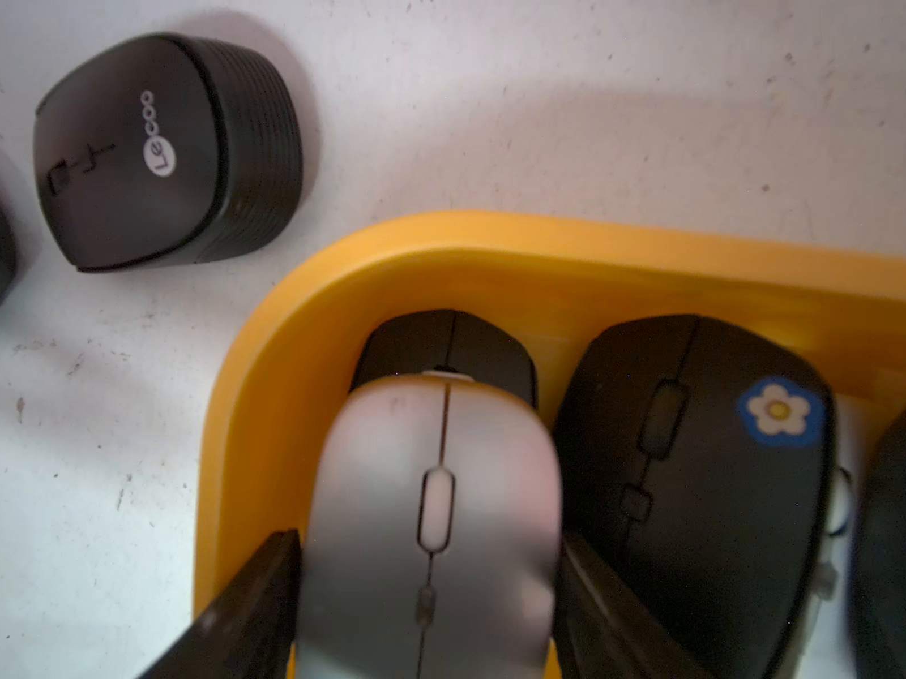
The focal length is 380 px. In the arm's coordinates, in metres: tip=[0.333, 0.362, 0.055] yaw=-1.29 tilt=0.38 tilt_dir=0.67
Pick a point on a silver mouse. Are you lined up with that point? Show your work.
Silver mouse: at (436, 512)
Going straight down, the gripper lands at: (434, 555)
Offset right in the picture ≈ 0.002 m
Offset up in the picture ≈ 0.020 m
Picture right, in the arm's axes = (cos(yaw), sin(yaw)) = (cos(-1.29), sin(-1.29)) = (0.277, -0.961)
Picture up, in the arm's axes = (-sin(yaw), cos(yaw)) = (0.961, 0.277)
Move = offset right × picture right + offset up × picture up = 0.002 × (0.277, -0.961) + 0.020 × (0.961, 0.277) = (0.020, 0.004) m
New position = tip + move = (0.333, 0.362) + (0.020, 0.004) = (0.353, 0.366) m
Length of the move = √(0.020² + 0.004²) = 0.02040 m
Lined up (within 0.02 m)? 0.02040 ≥ 0.02, so no
